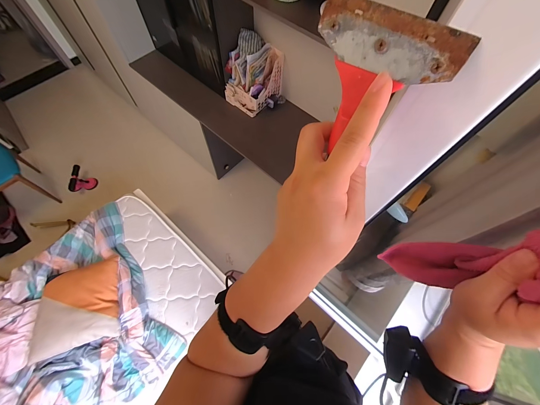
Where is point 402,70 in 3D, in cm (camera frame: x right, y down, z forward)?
(8.4, -8.4, 15.2)

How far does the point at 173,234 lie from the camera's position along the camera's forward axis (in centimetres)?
151.1

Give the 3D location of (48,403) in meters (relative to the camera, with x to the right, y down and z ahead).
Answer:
(-1.009, 0.916, 1.092)

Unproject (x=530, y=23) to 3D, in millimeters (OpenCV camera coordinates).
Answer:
(123, -85, 113)

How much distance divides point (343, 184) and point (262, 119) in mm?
1529

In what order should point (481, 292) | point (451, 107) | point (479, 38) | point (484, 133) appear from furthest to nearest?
point (484, 133) → point (481, 292) → point (451, 107) → point (479, 38)

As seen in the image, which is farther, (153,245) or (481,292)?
(153,245)

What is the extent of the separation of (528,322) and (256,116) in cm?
153.9

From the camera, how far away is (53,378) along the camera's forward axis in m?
1.122

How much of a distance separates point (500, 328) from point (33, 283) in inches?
74.98

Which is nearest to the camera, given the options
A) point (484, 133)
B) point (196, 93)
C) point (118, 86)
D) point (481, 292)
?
point (481, 292)

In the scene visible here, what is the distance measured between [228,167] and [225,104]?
2.317 ft

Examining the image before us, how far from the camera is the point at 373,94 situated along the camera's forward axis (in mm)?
154

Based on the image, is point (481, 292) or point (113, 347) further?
point (113, 347)

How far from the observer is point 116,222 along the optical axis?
1494 mm

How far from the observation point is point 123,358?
46.29 inches

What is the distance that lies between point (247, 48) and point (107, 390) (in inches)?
74.88

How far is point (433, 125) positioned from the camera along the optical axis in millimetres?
179

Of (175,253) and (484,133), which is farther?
(175,253)

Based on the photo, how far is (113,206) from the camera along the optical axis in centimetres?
149.3

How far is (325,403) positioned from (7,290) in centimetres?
184.6

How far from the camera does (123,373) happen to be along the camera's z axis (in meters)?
1.162

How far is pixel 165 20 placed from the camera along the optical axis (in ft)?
5.200
